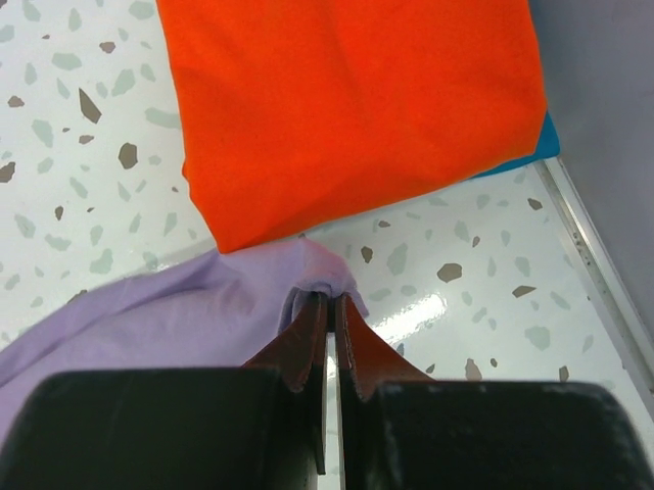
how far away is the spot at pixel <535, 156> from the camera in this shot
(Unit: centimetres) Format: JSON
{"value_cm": 28.7}
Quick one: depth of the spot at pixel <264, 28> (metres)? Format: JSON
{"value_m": 0.233}
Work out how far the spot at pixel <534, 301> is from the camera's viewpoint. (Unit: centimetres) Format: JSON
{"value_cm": 30.9}
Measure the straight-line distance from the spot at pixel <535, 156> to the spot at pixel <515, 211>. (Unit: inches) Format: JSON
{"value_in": 1.7}
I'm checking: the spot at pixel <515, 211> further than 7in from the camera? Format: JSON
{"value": true}
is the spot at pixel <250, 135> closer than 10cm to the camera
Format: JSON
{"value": false}
